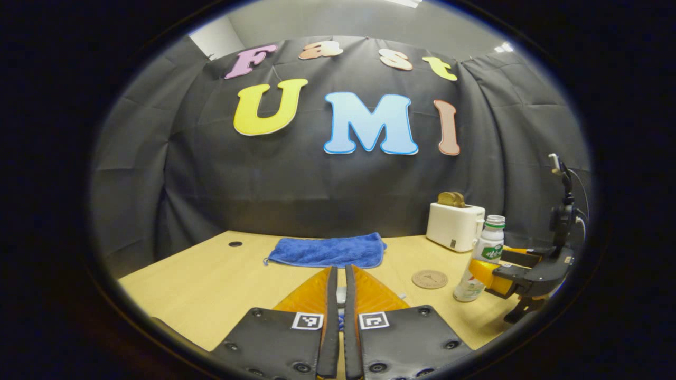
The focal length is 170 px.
**Question:** At what distance from the camera does point x=261, y=258 appear?
**Answer:** About 0.470 m

**Question:** At what distance from the camera does the round cork coaster at x=429, y=279 appear?
**Answer:** About 0.345 m

**Question:** At what distance from the camera does the blue towel at x=327, y=250 appear?
**Answer:** About 0.510 m

**Question:** At what distance from the camera does the toaster at x=454, y=226 appear?
**Answer:** About 0.502 m

**Question:** At what distance from the camera does the white lid at x=340, y=296 appear?
**Answer:** About 0.093 m

**Question:** At what distance from the camera does point x=295, y=181 appear?
**Answer:** About 0.664 m

**Question:** closer to camera: point x=363, y=248 or point x=475, y=170?
**Answer:** Point x=363, y=248

